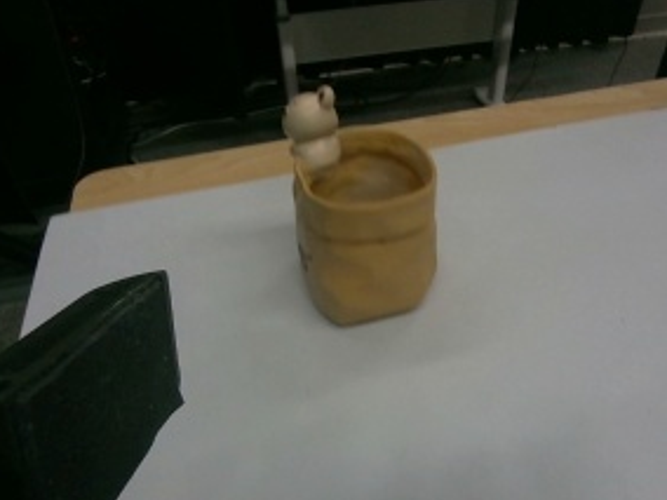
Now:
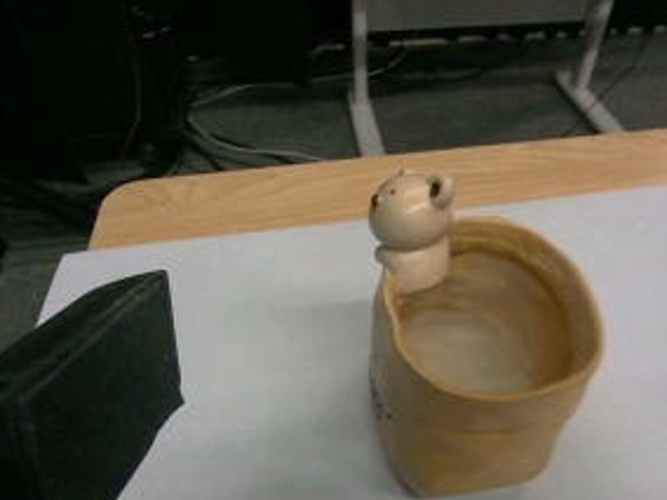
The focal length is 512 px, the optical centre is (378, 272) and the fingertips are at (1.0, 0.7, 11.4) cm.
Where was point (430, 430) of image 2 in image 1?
[334, 250]
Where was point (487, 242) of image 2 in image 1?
[368, 145]
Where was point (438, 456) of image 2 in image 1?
[345, 275]
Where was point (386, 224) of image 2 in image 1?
[292, 124]
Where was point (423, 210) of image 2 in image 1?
[316, 111]
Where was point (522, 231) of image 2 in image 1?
[390, 132]
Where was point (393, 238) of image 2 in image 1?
[298, 132]
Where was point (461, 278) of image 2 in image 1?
[356, 177]
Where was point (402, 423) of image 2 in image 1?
[318, 255]
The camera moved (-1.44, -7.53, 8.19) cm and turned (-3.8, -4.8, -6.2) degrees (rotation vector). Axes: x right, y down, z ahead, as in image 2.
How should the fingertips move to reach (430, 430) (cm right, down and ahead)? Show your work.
Match in image 1: (334, 250)
Lens distortion: small
Without the rotation = (334, 250) rotated by (3.8, 4.8, 6.2) degrees = (381, 214)
Shift in y = 214 - 430 = -216 px
Pixels from centre = 214 - 272 = -58 px
Depth = (focal length · move down - pixels from centre · move ahead) / shift = (512 · (-7.53) - (-58) · 8.19) / (-216) = (-3855.36 - (-475.02)) / (-216) = -3380.34 / (-216) = 15.6 cm
Right of the camera = (x - centre x) · depth / focal length = (430 - 378) · 15.6 / 512 = 1.6 cm
Down from the camera = (y - centre y) · depth / focal length = (430 - 272) · 15.6 / 512 = 4.8 cm
From the fingertips = (right, down, depth) - fingertips = (1.6, 4.8, 15.6) - (1.0, 0.7, 11.4) = (0.6, 4.1, 4.2) cm
Between the fingers? no
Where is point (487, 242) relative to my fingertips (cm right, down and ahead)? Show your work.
Match in image 1: (368, 145)
Lens distortion: small
Without the rotation = (368, 145) rotated by (3.8, 4.8, 6.2) degrees = (427, 110)
Shift in y = 110 - 242 = -132 px
Pixels from centre = 110 - 272 = -162 px
Depth = (focal length · move down - pixels from centre · move ahead) / shift = (512 · (-7.53) - (-162) · 8.19) / (-132) = (-3855.36 - (-1326.78)) / (-132) = -2528.58 / (-132) = 19.2 cm
Right of the camera = (x - centre x) · depth / focal length = (487 - 378) · 19.2 / 512 = 4.1 cm
Down from the camera = (y - centre y) · depth / focal length = (242 - 272) · 19.2 / 512 = -1.1 cm
From the fingertips = (right, down, depth) - fingertips = (4.1, -1.1, 19.2) - (1.0, 0.7, 11.4) = (3.1, -1.8, 7.8) cm
Between the fingers? no
